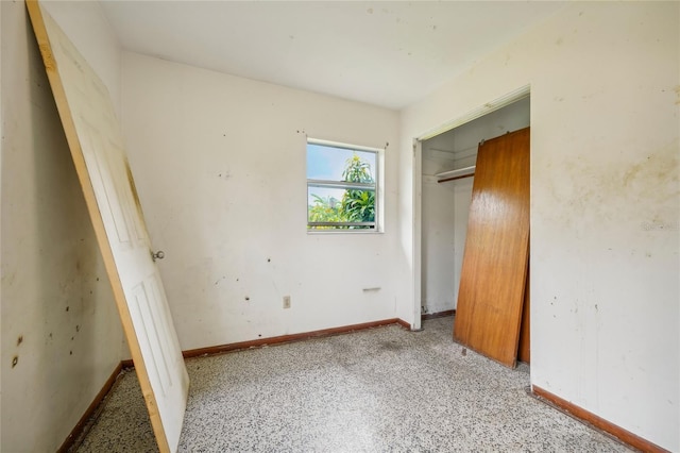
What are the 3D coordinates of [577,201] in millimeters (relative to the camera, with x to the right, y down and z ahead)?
(1383, -145, 1582)

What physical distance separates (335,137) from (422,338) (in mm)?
2201

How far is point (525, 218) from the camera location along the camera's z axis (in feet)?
7.07

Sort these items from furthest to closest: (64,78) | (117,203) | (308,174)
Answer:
(308,174)
(117,203)
(64,78)

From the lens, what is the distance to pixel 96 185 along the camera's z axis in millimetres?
1201

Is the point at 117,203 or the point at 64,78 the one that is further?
the point at 117,203

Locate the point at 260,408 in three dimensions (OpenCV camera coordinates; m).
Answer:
(-0.47, 1.09, 1.62)

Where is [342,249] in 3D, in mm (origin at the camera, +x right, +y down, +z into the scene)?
(28, 238, 2832)

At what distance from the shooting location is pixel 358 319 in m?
2.92

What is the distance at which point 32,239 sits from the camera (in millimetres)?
1077

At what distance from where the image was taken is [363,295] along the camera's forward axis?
2941 mm

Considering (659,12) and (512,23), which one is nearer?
(659,12)

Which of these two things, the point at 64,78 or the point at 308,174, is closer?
the point at 64,78

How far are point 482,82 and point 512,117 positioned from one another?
968 millimetres

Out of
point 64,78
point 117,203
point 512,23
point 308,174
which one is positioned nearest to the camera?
point 64,78

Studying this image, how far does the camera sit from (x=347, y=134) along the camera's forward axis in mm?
2842

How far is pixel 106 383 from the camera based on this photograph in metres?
1.74

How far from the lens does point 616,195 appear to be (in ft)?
4.67

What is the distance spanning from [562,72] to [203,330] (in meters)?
3.14

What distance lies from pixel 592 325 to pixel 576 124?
1146 millimetres

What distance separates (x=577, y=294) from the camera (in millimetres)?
1584

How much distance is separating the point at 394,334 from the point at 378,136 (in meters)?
2.11

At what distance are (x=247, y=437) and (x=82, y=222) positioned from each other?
1435 millimetres
